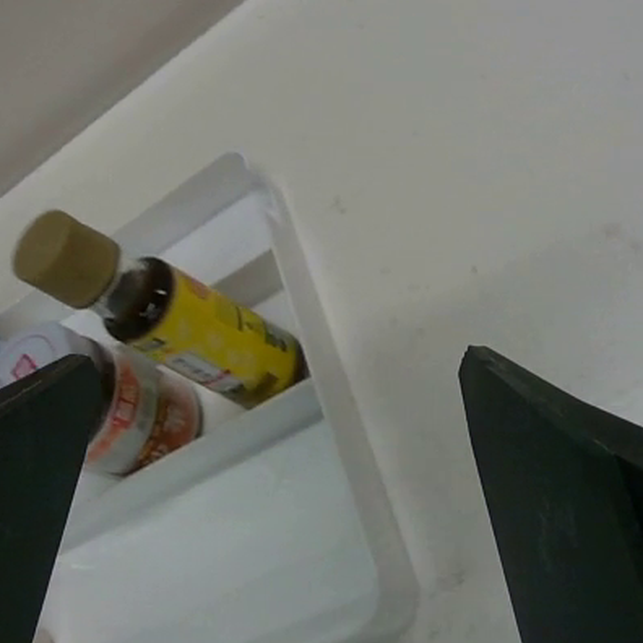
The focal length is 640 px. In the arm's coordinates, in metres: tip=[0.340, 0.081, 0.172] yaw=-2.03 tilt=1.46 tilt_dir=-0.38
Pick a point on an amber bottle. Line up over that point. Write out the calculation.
Amber bottle: at (182, 319)
Going straight down, the gripper lands at: (492, 493)
Error right in the image ≈ -0.081 m
Error up in the image ≈ 0.059 m
Image right, in the arm's axes = (cos(yaw), sin(yaw)) = (cos(-2.03), sin(-2.03)) = (-0.443, -0.896)
Image up, in the arm's axes = (-sin(yaw), cos(yaw)) = (0.896, -0.443)
Move = error right × image right + error up × image up = -0.081 × (-0.443, -0.896) + 0.059 × (0.896, -0.443) = (0.089, 0.046) m
Target = tip + move = (0.340, 0.081) + (0.089, 0.046) = (0.429, 0.127) m
Distance to move = √(0.089² + 0.046²) = 0.100 m
Lined up before moving (within 0.02 m)? 0.100 ≥ 0.02, so no
